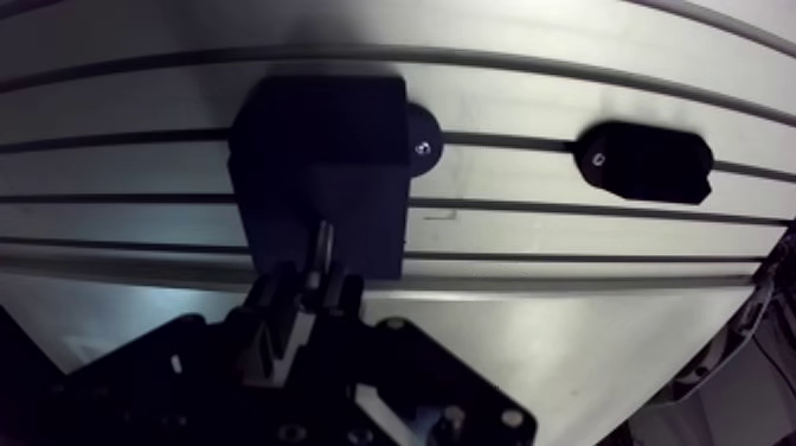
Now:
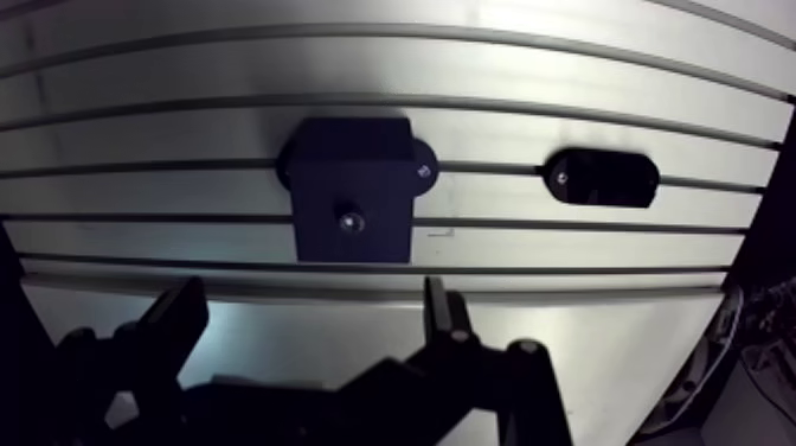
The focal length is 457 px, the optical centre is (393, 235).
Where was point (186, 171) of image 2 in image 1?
[125, 145]
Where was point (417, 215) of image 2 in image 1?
[413, 196]
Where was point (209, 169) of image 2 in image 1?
[150, 142]
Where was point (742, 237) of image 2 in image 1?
[784, 228]
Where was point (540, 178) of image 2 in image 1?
[570, 156]
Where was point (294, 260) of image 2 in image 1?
hidden
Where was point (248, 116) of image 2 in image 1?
[190, 78]
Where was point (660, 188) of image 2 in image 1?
[711, 174]
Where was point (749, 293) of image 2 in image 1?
hidden
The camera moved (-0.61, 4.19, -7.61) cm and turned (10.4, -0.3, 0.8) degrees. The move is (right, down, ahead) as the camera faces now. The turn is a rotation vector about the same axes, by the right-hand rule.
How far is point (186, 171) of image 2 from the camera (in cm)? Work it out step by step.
Match in image 1: (125, 145)
Lens distortion: too large to triangulate
Estimated depth ≈ 33.2 cm
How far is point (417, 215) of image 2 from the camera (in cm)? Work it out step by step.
Match in image 1: (413, 196)
Lens distortion: small
With the camera's turn undone = (413, 196) rotated by (-10.4, 0.3, -0.8) degrees = (415, 279)
Parallax in y = 279 - 215 = 64 px
Pixels from centre = 279 - 235 = 44 px
Depth = (focal length * move down - pixels from centre * move ahead) / parallax = (457 * 4.19 - 44 * (-7.61)) / 64 = (1914.83 - (-334.84)) / 64 = 2249.67 / 64 = 35.2 cm
